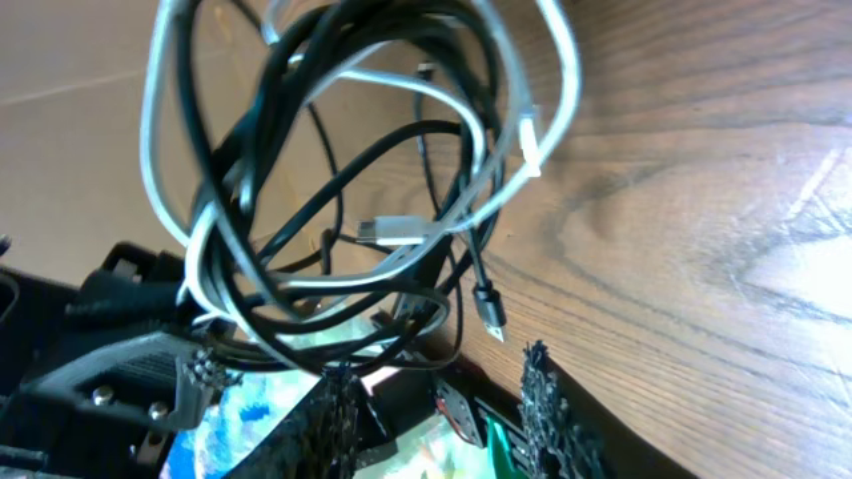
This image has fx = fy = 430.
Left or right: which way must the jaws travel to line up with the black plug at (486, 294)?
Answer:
right
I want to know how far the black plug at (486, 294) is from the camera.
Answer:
about 19.4 cm
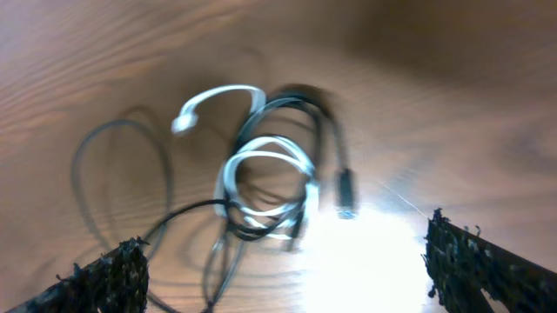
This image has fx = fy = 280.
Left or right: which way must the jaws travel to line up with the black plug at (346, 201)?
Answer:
right
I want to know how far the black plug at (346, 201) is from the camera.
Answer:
about 25.1 cm
